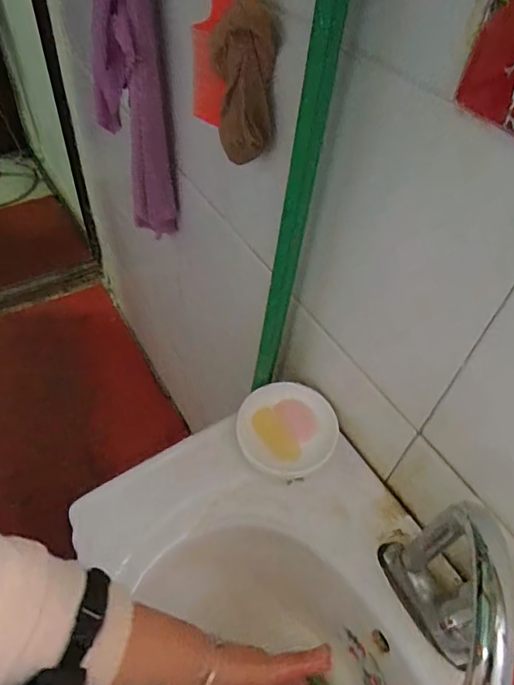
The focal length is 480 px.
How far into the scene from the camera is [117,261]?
184.1 centimetres

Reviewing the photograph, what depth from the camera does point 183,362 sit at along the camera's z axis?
1896 millimetres

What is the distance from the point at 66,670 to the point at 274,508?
289mm

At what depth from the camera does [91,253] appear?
6.276ft

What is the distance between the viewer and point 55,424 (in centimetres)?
150.3

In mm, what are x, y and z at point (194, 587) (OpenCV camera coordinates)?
(-77, 300, 599)

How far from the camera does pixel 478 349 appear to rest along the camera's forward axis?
451mm

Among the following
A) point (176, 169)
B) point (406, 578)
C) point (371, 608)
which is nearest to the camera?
point (406, 578)

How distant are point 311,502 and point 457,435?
19.6 cm

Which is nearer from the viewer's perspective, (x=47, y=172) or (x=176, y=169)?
(x=176, y=169)

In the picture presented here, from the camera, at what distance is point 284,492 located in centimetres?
59.0

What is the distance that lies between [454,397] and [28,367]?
1.497 metres

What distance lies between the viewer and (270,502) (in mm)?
589

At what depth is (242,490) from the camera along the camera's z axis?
1.957 ft

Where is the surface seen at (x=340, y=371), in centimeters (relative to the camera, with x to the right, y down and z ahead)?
(10.4, 3.6, 60.1)

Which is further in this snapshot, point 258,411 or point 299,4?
point 258,411

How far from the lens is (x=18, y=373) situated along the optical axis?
1.596 meters

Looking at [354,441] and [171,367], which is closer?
[354,441]

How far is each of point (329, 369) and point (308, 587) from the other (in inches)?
10.33

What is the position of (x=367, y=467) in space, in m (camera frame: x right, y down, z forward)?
(0.135, 0.152, 0.592)

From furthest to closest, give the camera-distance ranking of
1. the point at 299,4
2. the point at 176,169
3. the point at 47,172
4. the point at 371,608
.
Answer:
the point at 47,172, the point at 176,169, the point at 371,608, the point at 299,4

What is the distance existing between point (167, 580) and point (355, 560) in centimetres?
22.8

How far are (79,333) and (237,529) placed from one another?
50.87 inches
